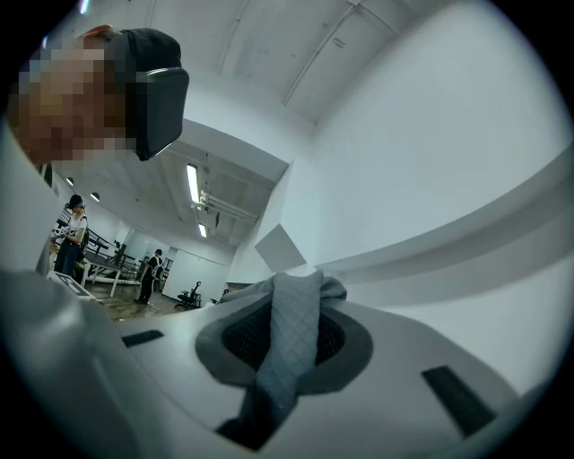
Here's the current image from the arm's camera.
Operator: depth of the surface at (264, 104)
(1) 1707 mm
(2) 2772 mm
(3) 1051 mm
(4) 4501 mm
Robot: 3
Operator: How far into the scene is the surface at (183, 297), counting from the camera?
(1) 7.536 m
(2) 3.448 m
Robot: 2
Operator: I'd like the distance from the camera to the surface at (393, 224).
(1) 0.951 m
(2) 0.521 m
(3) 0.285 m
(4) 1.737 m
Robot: 3
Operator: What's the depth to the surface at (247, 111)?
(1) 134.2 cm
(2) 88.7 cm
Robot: 2
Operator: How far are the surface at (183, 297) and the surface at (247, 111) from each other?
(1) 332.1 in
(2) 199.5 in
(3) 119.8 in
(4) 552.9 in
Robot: 2
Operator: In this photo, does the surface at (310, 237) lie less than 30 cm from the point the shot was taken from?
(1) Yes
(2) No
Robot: 2
